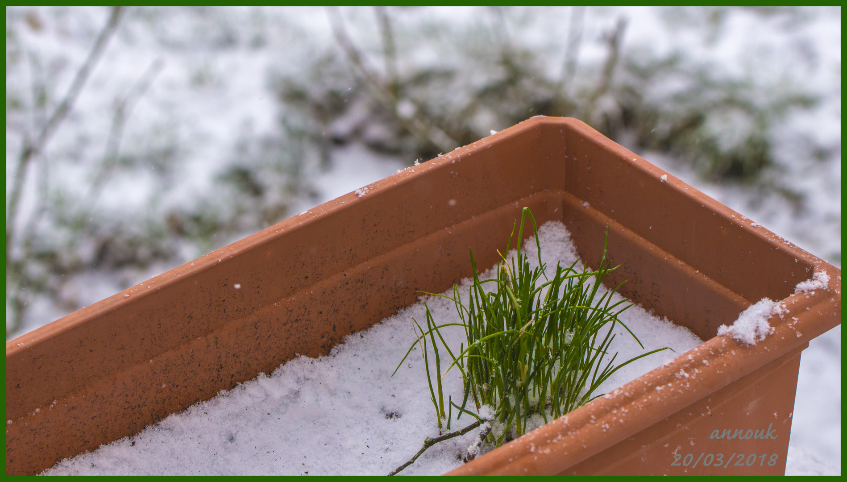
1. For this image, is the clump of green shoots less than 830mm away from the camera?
Yes.
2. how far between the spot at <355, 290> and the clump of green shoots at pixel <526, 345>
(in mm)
103mm.
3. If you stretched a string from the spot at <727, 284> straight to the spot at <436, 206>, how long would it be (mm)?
138mm.
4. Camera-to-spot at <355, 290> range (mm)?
616mm.
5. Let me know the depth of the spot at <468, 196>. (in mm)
630mm.
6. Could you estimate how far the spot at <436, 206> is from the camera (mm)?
621mm.
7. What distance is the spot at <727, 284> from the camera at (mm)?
588mm.
